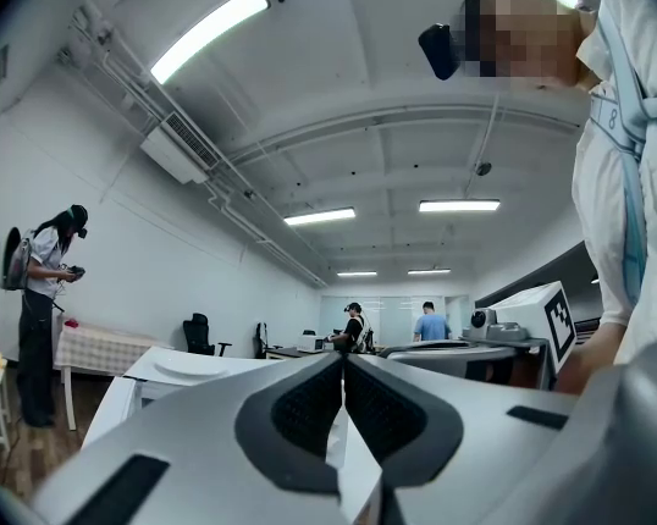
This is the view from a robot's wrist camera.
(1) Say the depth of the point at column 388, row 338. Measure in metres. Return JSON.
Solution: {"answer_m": 5.47}
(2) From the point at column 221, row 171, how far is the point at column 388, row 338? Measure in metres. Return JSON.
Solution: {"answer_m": 6.09}
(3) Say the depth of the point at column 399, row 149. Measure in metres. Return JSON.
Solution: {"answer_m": 2.47}
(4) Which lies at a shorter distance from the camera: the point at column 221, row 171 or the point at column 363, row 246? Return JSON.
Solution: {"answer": "point at column 221, row 171"}
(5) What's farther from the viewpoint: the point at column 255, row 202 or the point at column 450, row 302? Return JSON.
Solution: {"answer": "point at column 450, row 302"}
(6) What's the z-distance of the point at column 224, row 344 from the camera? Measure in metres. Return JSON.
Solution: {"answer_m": 2.60}
